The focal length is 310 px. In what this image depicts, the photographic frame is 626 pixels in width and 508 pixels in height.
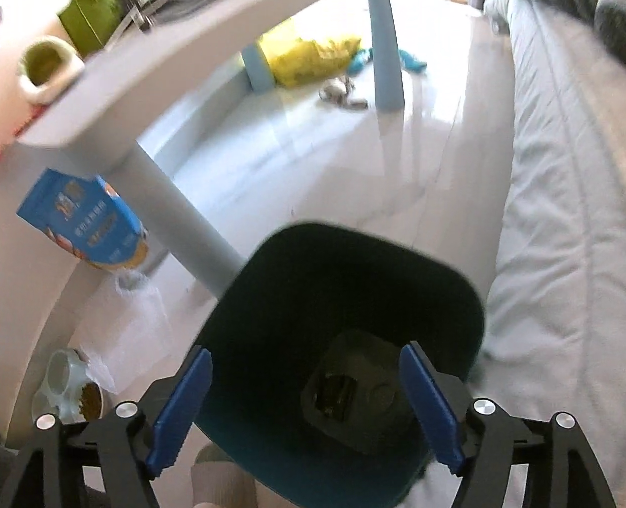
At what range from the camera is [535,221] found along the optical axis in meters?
0.205

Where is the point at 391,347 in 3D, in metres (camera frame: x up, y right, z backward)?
(-0.146, 0.124, -0.458)

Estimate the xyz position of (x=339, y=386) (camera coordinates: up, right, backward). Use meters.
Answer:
(-0.206, 0.042, -0.446)

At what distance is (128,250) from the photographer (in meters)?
0.590

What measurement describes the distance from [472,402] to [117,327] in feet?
2.432

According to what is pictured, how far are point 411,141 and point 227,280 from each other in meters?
0.559

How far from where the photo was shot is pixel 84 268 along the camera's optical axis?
62.1 cm

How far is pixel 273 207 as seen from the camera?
678 mm

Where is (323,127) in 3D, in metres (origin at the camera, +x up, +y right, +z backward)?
(0.343, 0.031, -0.779)

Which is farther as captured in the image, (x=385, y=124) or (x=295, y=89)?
(x=295, y=89)

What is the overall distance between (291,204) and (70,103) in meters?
0.497

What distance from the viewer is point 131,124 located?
0.195m

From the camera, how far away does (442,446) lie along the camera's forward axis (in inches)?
2.67

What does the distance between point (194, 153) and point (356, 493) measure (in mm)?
914

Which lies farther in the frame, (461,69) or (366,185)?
(461,69)

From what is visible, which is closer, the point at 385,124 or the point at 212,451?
the point at 212,451

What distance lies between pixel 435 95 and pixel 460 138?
8.02 inches

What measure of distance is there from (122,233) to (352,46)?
3.010 ft

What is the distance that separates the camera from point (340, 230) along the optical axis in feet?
0.904

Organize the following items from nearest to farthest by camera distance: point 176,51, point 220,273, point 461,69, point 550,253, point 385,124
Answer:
point 550,253 → point 176,51 → point 220,273 → point 385,124 → point 461,69

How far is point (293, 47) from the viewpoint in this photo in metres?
0.809

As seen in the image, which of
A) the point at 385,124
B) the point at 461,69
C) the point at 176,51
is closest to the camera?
the point at 176,51

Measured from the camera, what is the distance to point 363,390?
43.6 cm
